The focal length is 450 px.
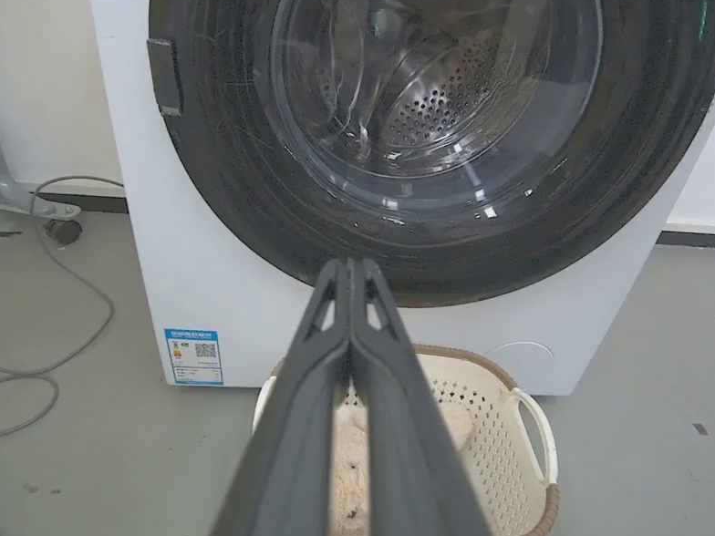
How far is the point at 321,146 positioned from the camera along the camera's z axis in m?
0.474

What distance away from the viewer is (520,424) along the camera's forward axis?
51.5 centimetres

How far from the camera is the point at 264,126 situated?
1.400 ft

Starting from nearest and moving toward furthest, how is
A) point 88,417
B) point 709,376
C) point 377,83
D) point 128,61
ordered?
1. point 128,61
2. point 377,83
3. point 88,417
4. point 709,376

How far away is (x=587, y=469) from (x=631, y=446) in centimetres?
9.4

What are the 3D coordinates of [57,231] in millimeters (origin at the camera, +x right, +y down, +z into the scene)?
(-644, -76, 948)

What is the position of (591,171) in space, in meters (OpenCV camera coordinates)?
(0.235, -0.096, 0.437)

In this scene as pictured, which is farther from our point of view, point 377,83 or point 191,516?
point 191,516

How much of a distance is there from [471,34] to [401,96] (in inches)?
3.57

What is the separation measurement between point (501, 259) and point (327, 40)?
29.1 cm

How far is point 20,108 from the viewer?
3.037ft

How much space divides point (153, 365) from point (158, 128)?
433mm

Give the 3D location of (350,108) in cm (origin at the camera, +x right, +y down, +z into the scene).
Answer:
(-0.7, -16.9, 46.6)

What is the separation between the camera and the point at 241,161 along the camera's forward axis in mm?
424

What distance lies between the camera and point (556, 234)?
474 mm

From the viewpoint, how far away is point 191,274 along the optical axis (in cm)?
53.0

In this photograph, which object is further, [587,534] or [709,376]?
[709,376]

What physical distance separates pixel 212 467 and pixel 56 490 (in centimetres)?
18.6

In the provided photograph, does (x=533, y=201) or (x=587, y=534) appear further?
(x=587, y=534)

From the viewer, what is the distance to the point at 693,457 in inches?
25.73

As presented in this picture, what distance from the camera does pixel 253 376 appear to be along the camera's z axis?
0.639 meters

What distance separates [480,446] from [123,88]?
1.876 ft

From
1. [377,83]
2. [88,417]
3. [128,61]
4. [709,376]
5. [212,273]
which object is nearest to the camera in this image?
[128,61]
